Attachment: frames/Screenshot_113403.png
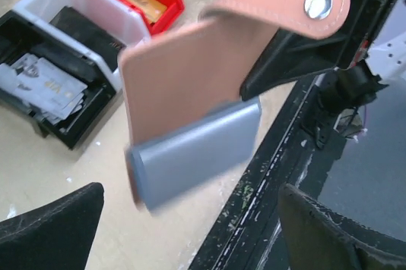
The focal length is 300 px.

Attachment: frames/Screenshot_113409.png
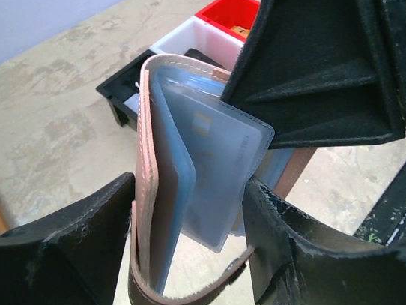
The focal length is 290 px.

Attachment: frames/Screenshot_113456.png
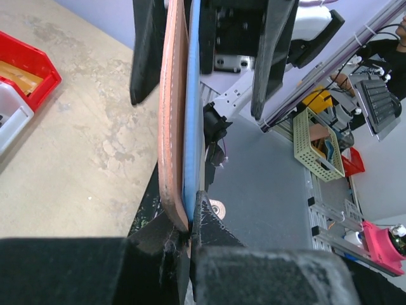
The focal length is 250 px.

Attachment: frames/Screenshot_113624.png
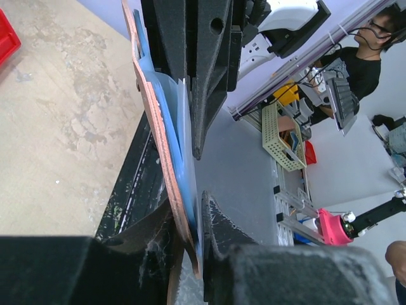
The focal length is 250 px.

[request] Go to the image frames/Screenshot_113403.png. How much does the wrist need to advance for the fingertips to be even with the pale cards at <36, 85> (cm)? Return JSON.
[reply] {"value_cm": 28.8}
